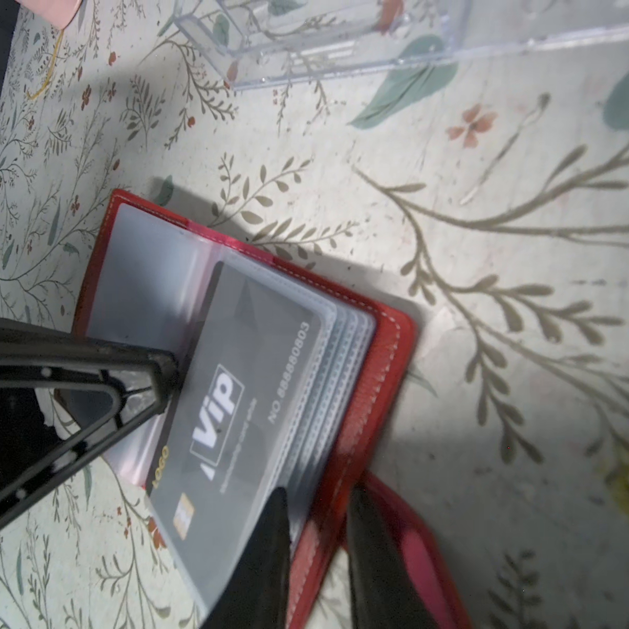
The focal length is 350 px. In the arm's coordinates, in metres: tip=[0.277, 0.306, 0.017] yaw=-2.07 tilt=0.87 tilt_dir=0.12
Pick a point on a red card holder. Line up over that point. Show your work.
Red card holder: at (386, 363)
Spot straight below the gripper: (325, 509)
Gap right in the picture ≈ 0.018 m
Gap up in the picture ≈ 0.035 m
Picture right, in the arm's axes = (cos(yaw), sin(yaw)) = (cos(-2.07), sin(-2.07)) = (-0.479, -0.878)
Picture up, in the arm's axes = (-sin(yaw), cos(yaw)) = (0.878, -0.479)
Move = gap right × picture right + gap up × picture up = 0.018 × (-0.479, -0.878) + 0.035 × (0.878, -0.479) = (0.022, -0.033) m
Goal = tip + move = (0.277, 0.306) + (0.022, -0.033) = (0.299, 0.273) m
Length of the move = √(0.022² + (-0.033)²) = 0.040 m
Lined up before the move (within 0.02 m)? 0.040 ≥ 0.02, so no
